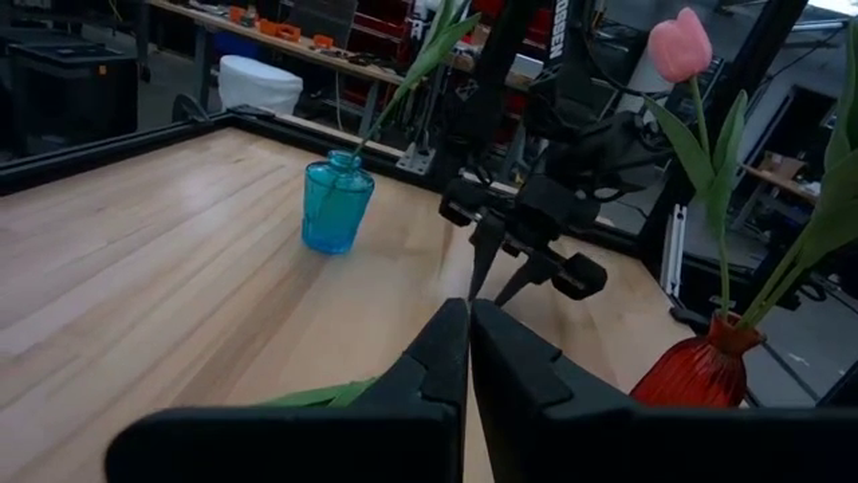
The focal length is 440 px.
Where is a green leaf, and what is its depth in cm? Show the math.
Pixel: (692, 156)
Edge pixels: (664, 108), (708, 185)
Apparent size = √((708 − 664)² + (185 − 108)²) = 89 px
True size ≈ 6.3 cm
Depth = focal length × true size ÷ apparent size = 440 × 6.3 ÷ 89 = 31.1 cm
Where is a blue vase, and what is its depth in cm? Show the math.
Pixel: (338, 183)
Edge pixels: (335, 253), (341, 151)
Apparent size = √((341 − 335)² + (253 − 151)²) = 102 px
True size ≈ 10.3 cm
Depth = focal length × true size ÷ apparent size = 440 × 10.3 ÷ 102 = 44.4 cm
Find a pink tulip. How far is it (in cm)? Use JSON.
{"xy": [680, 46], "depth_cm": 29.3}
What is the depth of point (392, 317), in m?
0.387
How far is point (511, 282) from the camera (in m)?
0.437
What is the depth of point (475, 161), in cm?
71.0
